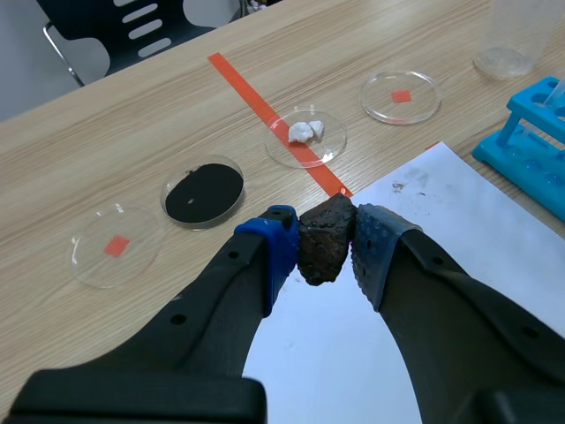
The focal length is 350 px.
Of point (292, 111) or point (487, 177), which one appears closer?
point (487, 177)

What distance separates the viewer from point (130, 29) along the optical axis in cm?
101.0

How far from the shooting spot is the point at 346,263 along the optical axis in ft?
0.99

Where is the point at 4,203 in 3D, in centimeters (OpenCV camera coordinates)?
(-31.7, -1.7, 38.8)

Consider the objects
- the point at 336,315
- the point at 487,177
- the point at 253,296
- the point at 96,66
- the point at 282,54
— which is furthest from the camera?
the point at 96,66

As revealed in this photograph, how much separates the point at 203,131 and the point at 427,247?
1.191 ft

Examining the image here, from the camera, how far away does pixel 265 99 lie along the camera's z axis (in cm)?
43.6

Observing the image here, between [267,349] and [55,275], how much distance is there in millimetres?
221

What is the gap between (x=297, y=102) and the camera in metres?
0.43

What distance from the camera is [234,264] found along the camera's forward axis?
9.8 cm

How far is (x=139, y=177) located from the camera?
387 mm

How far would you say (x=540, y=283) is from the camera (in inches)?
10.84

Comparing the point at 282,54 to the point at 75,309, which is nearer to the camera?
the point at 75,309

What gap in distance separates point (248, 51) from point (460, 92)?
0.954ft

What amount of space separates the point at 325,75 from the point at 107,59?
0.90 meters

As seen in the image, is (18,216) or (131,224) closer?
(131,224)

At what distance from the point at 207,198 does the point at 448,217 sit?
0.23 metres

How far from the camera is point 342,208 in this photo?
0.490 ft

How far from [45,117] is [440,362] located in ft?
1.82

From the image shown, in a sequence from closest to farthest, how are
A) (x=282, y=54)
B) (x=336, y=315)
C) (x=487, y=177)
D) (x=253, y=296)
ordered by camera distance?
(x=253, y=296), (x=336, y=315), (x=487, y=177), (x=282, y=54)

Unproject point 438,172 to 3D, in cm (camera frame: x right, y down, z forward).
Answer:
(15.2, -4.6, 34.4)

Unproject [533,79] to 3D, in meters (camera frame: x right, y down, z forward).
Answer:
(0.291, -0.164, 0.403)

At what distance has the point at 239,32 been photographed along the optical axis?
1.736ft
